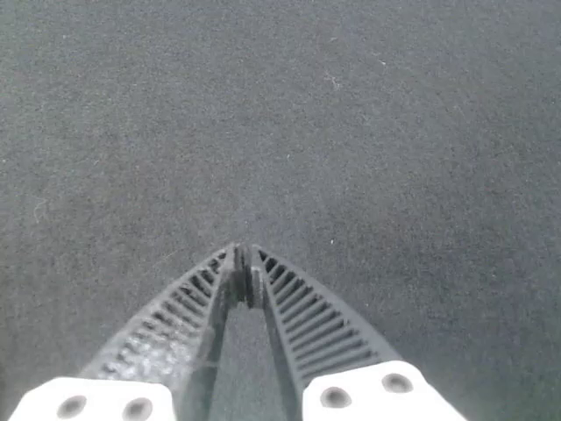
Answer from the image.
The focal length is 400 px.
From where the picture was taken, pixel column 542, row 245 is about 0.172 m away.
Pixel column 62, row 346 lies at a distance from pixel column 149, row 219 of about 0.066 m.
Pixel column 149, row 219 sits 0.192 m from the camera.
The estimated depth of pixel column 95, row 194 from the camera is 0.199 m.
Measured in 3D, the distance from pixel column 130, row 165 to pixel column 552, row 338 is 0.204 m.
